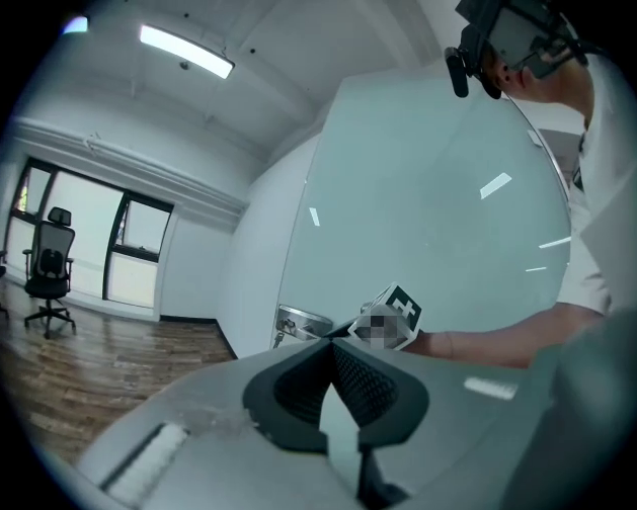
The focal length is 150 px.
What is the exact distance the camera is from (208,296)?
192.1 centimetres

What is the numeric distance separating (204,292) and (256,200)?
1501 millimetres

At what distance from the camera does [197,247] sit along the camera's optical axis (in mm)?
1822

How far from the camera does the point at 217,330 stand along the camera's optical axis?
5.896ft

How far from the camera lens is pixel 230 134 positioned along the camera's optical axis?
6.113 feet

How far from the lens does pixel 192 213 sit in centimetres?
174.1

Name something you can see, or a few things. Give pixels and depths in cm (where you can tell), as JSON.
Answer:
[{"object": "white wall", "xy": [250, 262], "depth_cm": 143.3}, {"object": "door", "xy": [423, 199]}]

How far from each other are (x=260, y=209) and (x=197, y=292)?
150.1 centimetres

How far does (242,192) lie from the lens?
212.1 cm

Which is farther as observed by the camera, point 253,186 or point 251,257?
point 253,186

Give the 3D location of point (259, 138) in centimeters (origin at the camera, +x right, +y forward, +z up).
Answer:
(-94.0, 202.1, 185.9)

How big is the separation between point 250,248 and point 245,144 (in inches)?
73.74

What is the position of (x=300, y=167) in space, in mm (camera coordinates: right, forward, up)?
(-164, 1247, 775)

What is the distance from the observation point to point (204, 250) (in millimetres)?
1886

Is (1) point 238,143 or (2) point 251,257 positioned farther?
(1) point 238,143

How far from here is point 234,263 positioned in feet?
5.897

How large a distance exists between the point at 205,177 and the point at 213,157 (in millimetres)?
345
